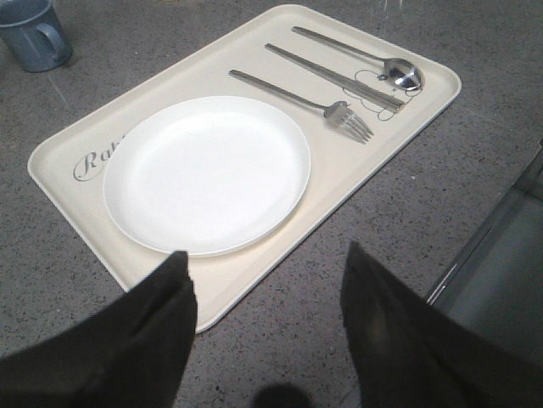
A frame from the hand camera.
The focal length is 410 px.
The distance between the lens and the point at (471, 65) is 0.451 meters.
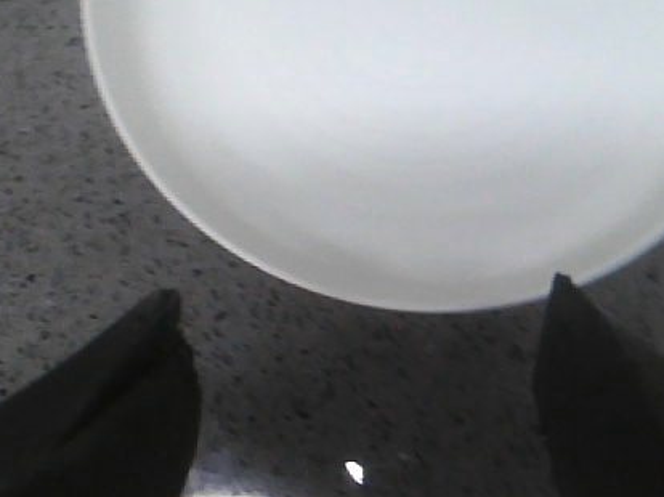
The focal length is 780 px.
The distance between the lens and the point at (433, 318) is 0.208 meters.
